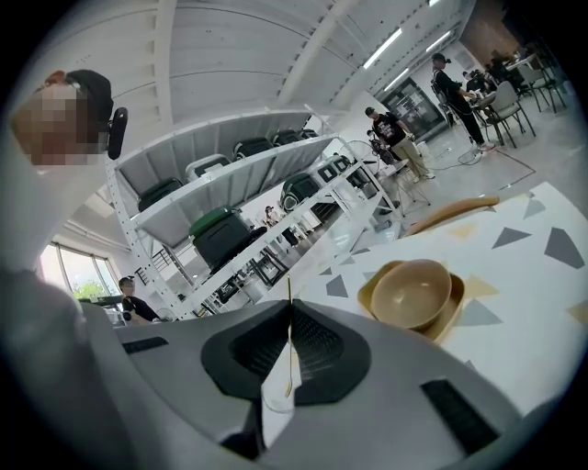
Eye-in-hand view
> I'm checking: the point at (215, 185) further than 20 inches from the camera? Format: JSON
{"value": true}
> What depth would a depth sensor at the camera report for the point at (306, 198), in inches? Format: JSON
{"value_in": 36.8}
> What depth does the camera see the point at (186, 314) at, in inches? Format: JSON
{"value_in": 16.2}
